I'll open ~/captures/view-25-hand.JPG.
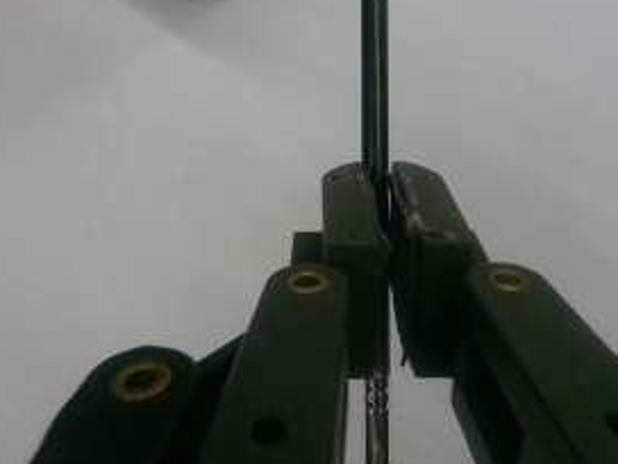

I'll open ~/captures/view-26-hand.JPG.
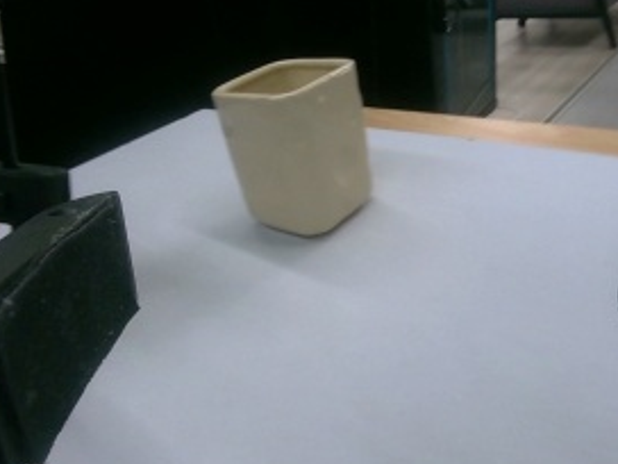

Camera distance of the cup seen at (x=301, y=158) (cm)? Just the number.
32.0
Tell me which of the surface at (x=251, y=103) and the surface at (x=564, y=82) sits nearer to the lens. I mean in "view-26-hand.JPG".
surface at (x=251, y=103)
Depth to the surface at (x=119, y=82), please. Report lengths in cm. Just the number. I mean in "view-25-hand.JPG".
24.3
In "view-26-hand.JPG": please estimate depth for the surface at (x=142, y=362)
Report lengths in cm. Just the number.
28.8
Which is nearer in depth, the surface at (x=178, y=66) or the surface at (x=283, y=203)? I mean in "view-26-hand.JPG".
surface at (x=283, y=203)
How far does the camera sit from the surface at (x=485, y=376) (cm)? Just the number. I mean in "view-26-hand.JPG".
23.1
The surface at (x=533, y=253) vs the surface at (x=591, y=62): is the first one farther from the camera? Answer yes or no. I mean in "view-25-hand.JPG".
no
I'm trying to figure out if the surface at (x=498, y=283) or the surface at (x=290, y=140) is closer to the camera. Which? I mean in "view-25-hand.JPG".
surface at (x=498, y=283)
